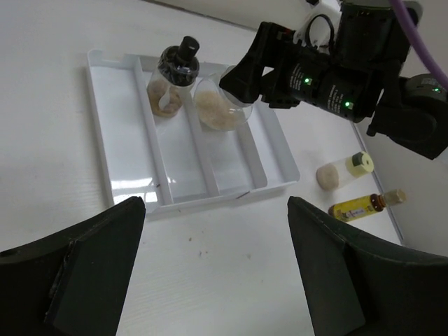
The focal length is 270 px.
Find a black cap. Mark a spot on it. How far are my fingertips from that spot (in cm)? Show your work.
Where the fingertips would meet: at (215, 201), depth: about 14.9 cm
Black cap: at (187, 50), depth: about 37.1 cm
Ahead = object depth - fingertip depth = 37.1 - 14.9 = 22.2 cm
Right of the fingertips: about -4.7 cm
Down from the fingertips: about -18.1 cm
Distance = sqrt(ahead^2 + right^2 + down^2) = sqrt(22.2^2 + (-4.7)^2 + (-18.1)^2) = 29.0 cm
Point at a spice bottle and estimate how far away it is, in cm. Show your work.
Pixel: (362, 206)
Edges: (365, 196), (370, 214)
Size in pixels = sqrt((370 - 365)^2 + (214 - 196)^2) = 19 px
True size: about 3.6 cm
Distance from the camera = focal length * true size / size in pixels = 270 * 3.6 / 19 = 51.2 cm
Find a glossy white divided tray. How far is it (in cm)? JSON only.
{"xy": [175, 162], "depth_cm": 45.2}
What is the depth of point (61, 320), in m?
0.076
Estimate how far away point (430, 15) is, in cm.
69.5
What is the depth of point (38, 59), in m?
0.403
